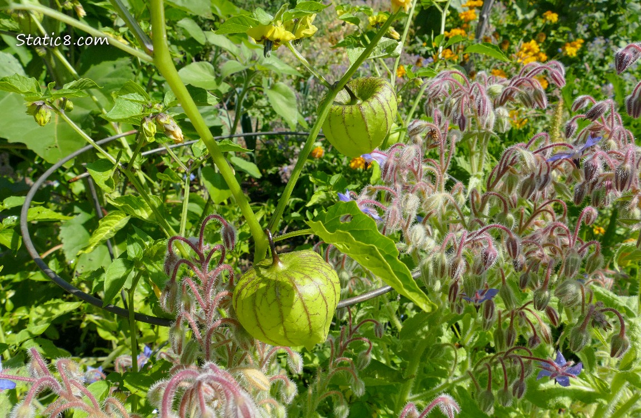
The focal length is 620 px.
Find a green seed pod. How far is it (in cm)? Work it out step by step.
Pixel: (289, 299)
Endpoints: (236, 312), (340, 286)
Span in the image = √((340 − 236)² + (312 − 286)²) = 107 px
Physical span ≈ 5.1 cm
Distance from the camera = focal length × physical span / span in the image = 620 × 5.1 / 107 = 29.6 cm
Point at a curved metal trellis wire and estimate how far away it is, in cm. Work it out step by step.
Pixel: (110, 306)
Endpoints: (20, 221), (389, 288)
Span in the image = √((389 − 20)² + (288 − 221)²) = 375 px
Physical span ≈ 24.3 cm
Distance from the camera = focal length × physical span / span in the image = 620 × 24.3 / 375 = 40.2 cm
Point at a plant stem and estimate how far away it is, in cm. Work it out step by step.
Pixel: (320, 122)
Endpoints: (270, 229), (397, 12)
Span in the image = √((397 − 270)² + (229 − 12)²) = 251 px
Physical span ≈ 12.8 cm
Distance from the camera = focal length × physical span / span in the image = 620 × 12.8 / 251 = 31.6 cm
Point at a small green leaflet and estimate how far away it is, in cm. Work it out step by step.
Pixel: (367, 248)
Endpoints: (326, 212), (432, 306)
Span in the image = √((432 − 326)² + (306 − 212)²) = 142 px
Physical span ≈ 6.1 cm
Distance from the camera = focal length × physical span / span in the image = 620 × 6.1 / 142 = 26.6 cm
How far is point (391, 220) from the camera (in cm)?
40.9
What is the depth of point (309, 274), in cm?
29.3
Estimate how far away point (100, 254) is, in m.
0.583
